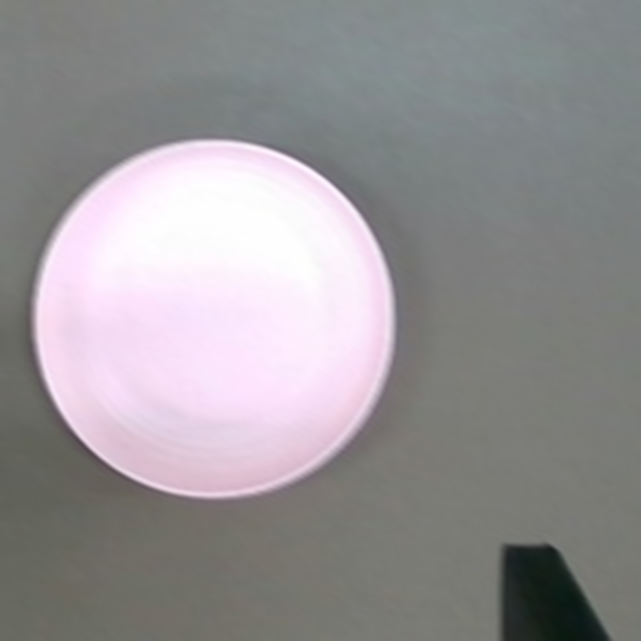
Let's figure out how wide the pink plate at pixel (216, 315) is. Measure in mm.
197 mm.
